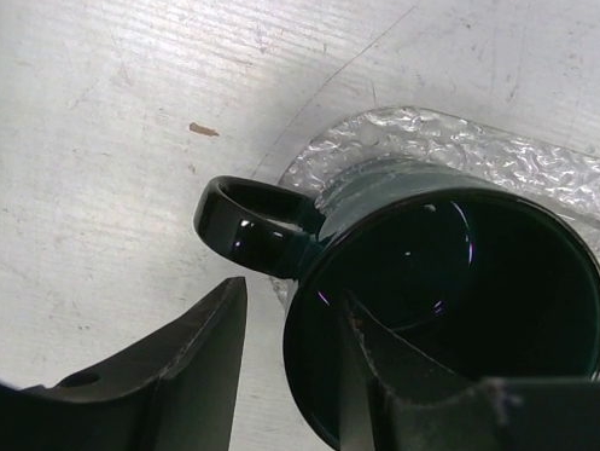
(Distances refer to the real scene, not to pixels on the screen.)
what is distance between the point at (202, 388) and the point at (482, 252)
Somewhere around 13.0cm.
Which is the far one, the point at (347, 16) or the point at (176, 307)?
It's the point at (176, 307).
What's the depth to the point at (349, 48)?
I'd say 19.0cm.
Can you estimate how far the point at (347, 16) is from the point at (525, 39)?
Around 7.2cm.
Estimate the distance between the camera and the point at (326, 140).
19.9cm, roughly.
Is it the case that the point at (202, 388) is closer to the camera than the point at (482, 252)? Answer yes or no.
yes
